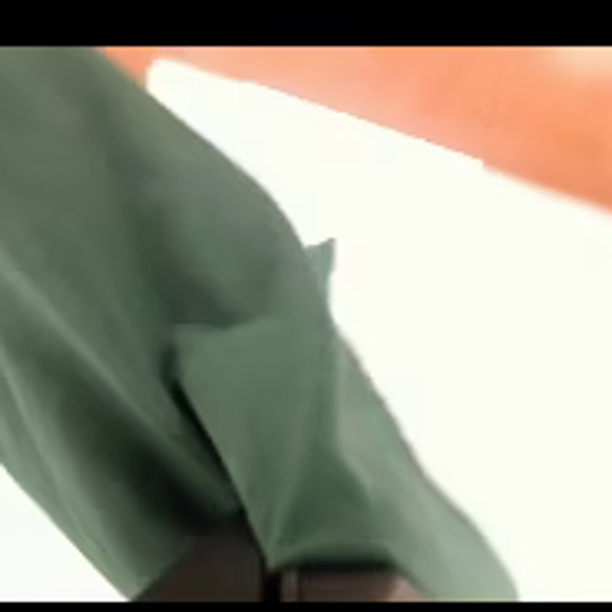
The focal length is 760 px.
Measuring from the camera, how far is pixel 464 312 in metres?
0.719

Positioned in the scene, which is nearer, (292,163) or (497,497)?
(497,497)

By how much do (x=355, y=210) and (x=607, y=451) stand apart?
1.148 ft

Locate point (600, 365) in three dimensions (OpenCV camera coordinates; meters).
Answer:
(0.252, 0.052, 0.663)

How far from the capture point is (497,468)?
25.08 inches

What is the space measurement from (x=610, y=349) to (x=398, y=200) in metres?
0.262

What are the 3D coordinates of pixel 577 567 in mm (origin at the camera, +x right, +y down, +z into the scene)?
(211, 203, 587)

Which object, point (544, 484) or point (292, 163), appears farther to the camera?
point (292, 163)

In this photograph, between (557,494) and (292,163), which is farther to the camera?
(292,163)

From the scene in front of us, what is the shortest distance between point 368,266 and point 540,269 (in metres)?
0.164

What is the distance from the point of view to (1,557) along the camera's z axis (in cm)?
71.4

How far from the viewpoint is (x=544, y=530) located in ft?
1.987

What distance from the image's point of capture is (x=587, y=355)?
0.670m

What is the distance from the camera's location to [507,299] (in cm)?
71.7

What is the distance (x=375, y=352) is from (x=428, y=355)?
0.163 ft

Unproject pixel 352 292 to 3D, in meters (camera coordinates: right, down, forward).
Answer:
(0.046, -0.013, 0.765)

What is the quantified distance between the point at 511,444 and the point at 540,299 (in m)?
0.145

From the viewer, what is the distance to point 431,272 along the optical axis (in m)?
0.748

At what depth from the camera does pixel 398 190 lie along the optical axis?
81.5 cm

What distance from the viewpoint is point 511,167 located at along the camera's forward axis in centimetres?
77.7

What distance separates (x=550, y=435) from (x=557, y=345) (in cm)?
8.6
